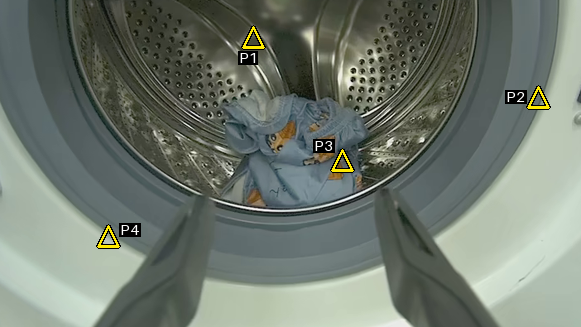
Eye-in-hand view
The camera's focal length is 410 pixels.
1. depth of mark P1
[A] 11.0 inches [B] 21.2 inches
B
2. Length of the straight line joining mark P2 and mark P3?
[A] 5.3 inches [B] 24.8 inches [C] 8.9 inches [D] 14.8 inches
C
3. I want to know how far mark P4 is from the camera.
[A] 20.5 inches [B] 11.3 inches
B
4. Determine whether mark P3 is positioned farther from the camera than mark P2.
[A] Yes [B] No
A
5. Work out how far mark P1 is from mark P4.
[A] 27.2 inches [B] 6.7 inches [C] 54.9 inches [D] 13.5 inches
D
